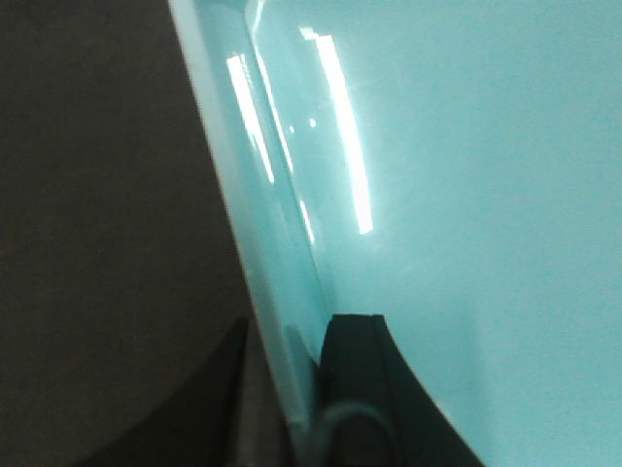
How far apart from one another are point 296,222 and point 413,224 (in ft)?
0.137

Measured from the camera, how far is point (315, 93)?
172mm

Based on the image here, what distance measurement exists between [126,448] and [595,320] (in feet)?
0.530

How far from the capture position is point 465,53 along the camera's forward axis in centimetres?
16.5

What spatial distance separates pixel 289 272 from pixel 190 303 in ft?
0.918

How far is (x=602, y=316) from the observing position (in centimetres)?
16.8

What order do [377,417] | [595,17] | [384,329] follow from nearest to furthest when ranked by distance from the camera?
[377,417]
[384,329]
[595,17]

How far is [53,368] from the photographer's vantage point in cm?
40.8

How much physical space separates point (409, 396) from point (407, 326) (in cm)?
9.8

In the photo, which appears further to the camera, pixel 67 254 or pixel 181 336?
pixel 67 254

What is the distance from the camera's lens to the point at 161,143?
47.1cm

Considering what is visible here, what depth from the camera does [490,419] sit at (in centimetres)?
17.6

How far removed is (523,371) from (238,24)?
0.156 m

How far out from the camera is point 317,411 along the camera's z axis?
9.1 centimetres

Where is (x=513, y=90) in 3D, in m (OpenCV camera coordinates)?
(0.072, -0.041, 0.164)

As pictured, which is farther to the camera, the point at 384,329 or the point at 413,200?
the point at 413,200

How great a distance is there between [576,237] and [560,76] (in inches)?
2.15

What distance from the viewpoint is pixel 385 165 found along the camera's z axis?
6.79 inches

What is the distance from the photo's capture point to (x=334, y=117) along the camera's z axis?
0.173m

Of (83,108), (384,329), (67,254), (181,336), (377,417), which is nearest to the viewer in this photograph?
(377,417)

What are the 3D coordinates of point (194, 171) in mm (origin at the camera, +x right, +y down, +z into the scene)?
(-100, -38, 454)

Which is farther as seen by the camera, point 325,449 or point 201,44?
point 201,44

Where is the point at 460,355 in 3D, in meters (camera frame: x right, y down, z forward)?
(0.057, 0.052, 0.175)
